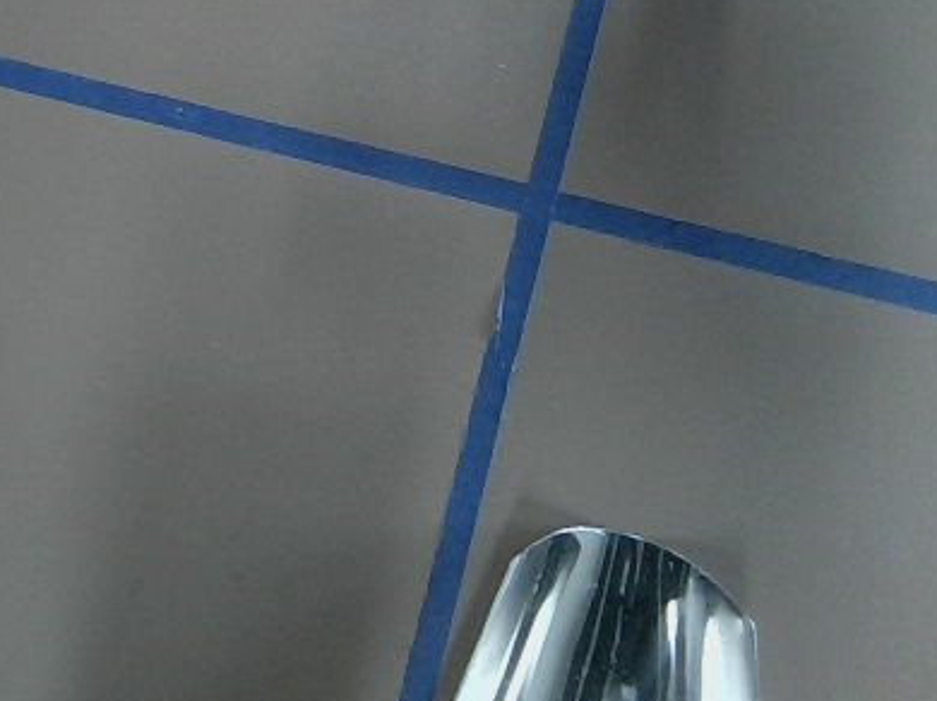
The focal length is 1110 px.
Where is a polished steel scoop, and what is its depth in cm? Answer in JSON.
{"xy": [611, 675], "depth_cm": 31.5}
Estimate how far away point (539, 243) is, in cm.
35.3
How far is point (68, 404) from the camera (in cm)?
35.8
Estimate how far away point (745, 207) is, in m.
0.350
